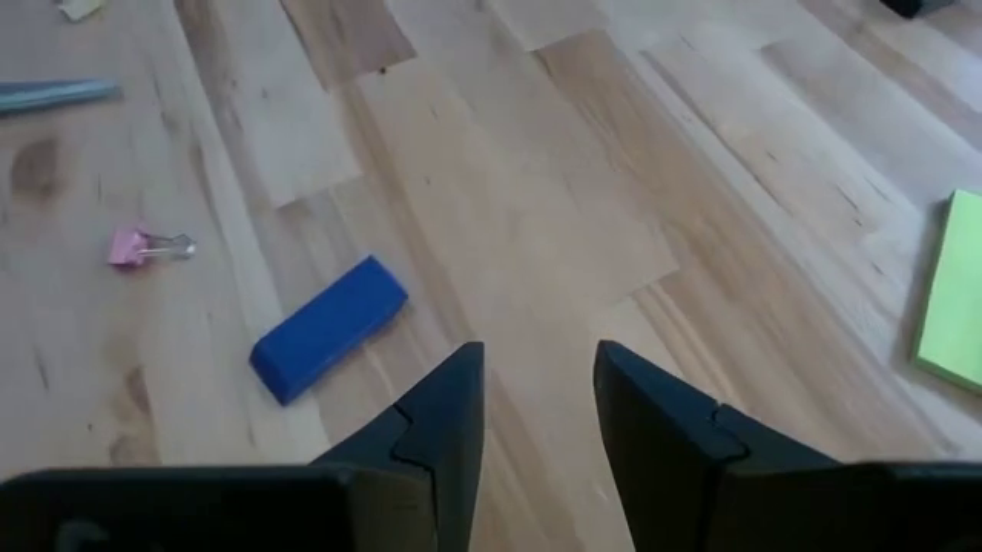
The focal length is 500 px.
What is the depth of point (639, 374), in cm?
8.7
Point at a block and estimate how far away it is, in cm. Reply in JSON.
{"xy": [329, 325], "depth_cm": 15.3}
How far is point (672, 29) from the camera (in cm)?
22.8
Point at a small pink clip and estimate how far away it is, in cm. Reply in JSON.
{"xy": [141, 244], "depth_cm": 16.8}
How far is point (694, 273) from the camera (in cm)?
17.1
